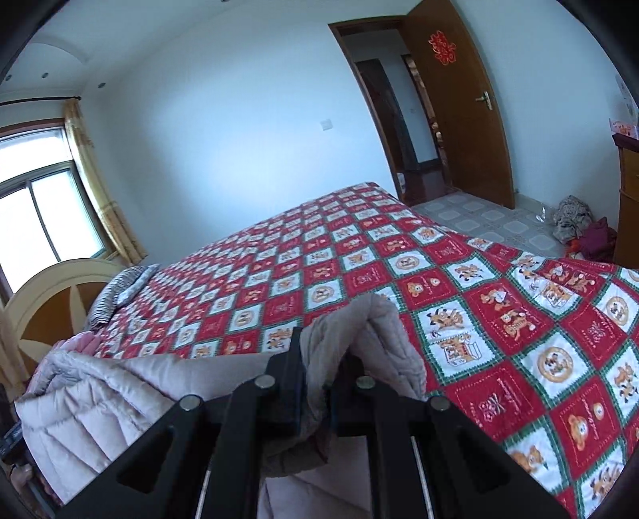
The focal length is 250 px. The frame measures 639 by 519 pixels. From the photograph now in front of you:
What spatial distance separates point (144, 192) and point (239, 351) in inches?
97.07

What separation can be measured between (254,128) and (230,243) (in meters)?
1.294

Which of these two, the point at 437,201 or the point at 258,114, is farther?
the point at 437,201

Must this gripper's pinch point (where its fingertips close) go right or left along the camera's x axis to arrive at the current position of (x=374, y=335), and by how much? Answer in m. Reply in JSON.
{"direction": "right", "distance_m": 0.028}

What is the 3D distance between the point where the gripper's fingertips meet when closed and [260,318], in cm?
42.2

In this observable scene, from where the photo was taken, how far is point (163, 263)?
233.3 centimetres

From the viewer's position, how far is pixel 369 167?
211.2cm

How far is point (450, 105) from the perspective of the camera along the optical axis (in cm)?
163.4

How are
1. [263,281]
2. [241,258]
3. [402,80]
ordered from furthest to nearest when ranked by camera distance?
1. [402,80]
2. [241,258]
3. [263,281]

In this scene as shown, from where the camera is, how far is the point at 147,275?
4.709 feet

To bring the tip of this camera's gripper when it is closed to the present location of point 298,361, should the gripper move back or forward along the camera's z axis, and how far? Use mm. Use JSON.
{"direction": "back", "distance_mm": 35}

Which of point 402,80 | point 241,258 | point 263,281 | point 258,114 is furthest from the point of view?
point 402,80

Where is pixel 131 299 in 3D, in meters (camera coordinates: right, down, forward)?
(-1.102, 0.160, 1.192)

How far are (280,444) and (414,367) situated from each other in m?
0.068

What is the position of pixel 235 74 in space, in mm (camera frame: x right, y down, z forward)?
(-697, -1819, 1606)

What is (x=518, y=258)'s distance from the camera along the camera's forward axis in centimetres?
35.0

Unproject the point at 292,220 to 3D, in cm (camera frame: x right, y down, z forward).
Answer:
(-9.6, -25.9, 117.7)

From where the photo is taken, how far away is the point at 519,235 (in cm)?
122.9

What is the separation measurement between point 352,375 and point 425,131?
14.523 ft

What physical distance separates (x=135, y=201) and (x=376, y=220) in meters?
2.532

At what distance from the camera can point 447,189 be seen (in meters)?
2.485

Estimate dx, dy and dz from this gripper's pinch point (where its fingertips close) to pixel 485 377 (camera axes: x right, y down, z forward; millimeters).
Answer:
(206, 89, 91)

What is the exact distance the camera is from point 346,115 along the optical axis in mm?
1873

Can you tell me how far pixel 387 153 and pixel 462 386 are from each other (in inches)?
90.20

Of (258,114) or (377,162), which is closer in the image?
(258,114)

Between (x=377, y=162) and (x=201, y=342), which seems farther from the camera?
(x=377, y=162)

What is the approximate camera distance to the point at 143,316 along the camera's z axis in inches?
33.05
